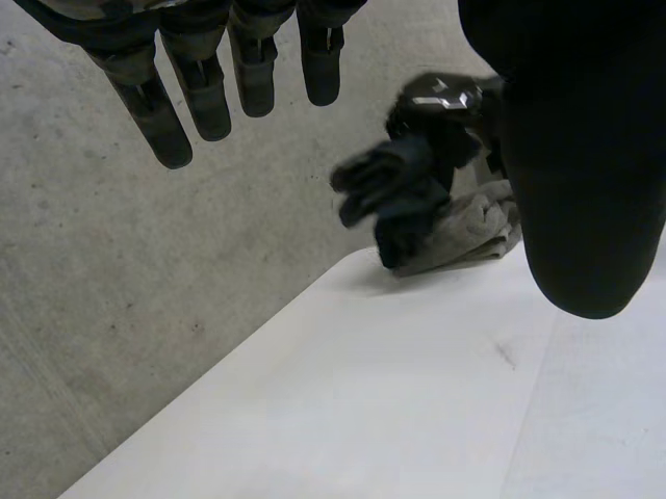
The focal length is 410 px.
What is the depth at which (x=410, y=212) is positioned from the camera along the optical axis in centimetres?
60.0

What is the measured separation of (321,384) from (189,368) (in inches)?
12.02

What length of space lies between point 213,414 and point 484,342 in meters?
0.36

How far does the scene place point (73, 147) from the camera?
2.014 ft

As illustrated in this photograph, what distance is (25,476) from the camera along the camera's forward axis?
51.6 cm

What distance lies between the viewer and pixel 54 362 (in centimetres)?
55.6

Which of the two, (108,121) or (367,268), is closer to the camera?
(108,121)

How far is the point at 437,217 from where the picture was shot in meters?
0.61

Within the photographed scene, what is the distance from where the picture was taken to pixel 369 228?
3.639 feet

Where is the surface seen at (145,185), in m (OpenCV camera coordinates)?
(-0.318, -0.114, 0.685)

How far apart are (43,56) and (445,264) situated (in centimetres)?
69.1

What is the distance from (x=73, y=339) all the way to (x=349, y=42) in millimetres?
1034

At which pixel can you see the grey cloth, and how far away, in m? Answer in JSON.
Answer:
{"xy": [468, 228], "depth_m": 0.579}

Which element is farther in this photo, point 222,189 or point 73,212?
point 222,189

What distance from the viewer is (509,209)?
0.60 metres

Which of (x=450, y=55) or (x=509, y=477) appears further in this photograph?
(x=450, y=55)

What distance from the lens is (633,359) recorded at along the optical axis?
12.68 inches

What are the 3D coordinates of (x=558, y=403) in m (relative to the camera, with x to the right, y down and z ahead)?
(0.174, 0.117, 0.314)
